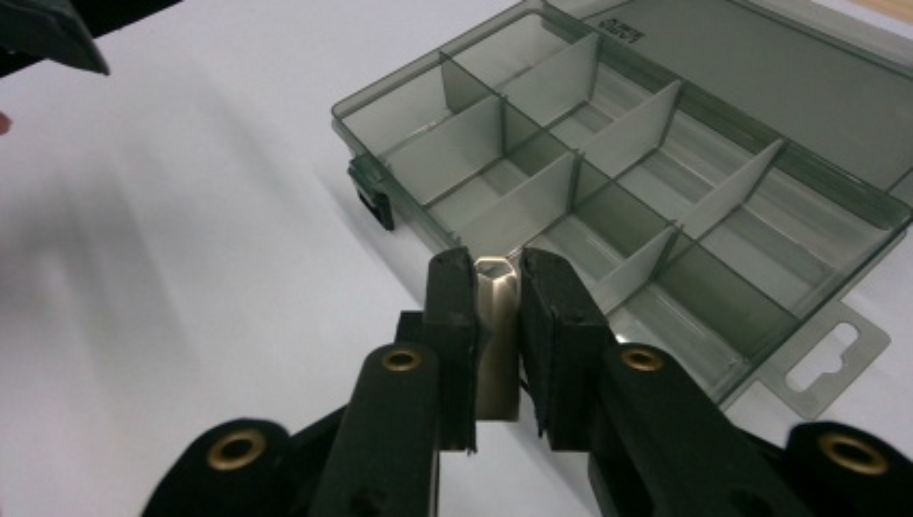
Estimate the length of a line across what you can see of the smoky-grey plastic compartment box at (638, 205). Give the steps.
Real size ≈ 21.6 cm
Endpoints: (393, 76), (877, 331)
Apparent size = √((877 − 393)² + (331 − 76)²) = 547 px
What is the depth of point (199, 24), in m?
0.345
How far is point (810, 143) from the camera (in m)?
0.225
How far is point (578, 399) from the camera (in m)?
0.072
